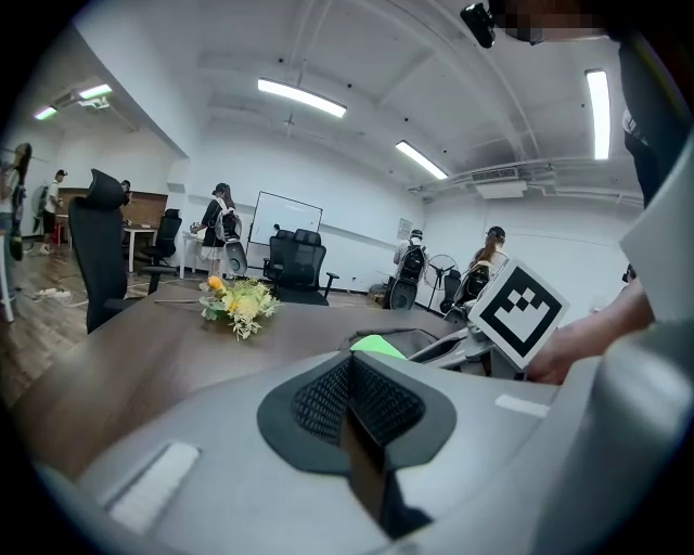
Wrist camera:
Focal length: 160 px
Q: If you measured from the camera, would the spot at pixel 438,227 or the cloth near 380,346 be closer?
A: cloth near 380,346
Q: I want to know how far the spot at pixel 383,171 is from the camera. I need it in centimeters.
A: 351.1
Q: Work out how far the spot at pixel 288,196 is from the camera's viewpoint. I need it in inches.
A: 113.7
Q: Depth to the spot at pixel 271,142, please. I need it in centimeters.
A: 247.4
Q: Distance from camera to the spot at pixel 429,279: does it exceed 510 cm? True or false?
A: false
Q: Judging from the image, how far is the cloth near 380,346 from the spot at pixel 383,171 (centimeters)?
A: 424.3
